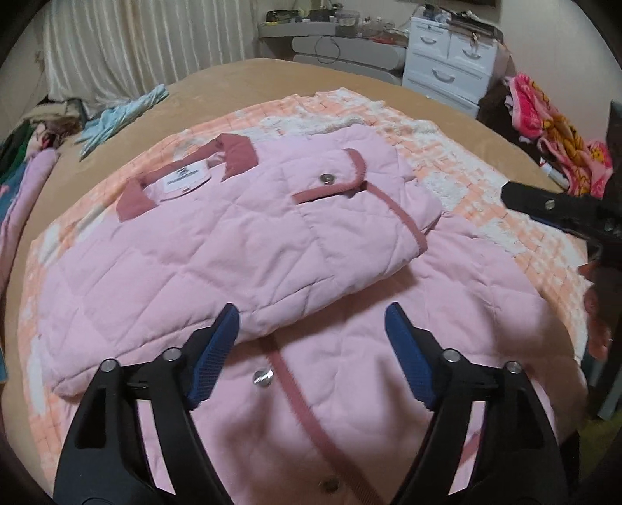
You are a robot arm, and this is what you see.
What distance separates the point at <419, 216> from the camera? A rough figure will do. Approximately 0.23 meters
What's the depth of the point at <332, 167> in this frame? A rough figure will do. Approximately 0.23 meters
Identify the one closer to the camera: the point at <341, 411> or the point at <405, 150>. The point at <341, 411>
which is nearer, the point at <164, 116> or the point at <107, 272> The point at <107, 272>
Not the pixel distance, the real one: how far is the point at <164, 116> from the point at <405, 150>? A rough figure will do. Approximately 0.72 meters
